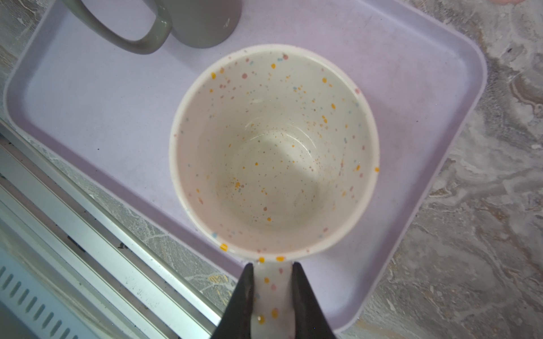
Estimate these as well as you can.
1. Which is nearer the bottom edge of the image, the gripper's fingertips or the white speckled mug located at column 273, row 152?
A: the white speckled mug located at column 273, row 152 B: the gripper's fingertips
B
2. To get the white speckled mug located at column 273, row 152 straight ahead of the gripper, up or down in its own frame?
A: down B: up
B
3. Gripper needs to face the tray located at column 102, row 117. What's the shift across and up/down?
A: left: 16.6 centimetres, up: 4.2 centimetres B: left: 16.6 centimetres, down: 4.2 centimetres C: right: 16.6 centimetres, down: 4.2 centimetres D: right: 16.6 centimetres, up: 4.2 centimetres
A
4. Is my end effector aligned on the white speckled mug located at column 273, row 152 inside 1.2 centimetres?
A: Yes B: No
B
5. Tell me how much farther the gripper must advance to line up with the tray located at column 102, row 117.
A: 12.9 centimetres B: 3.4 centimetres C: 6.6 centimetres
A
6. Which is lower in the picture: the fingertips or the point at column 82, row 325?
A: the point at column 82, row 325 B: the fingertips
A
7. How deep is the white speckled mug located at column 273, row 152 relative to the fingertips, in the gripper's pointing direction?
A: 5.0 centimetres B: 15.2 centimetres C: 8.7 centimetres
C
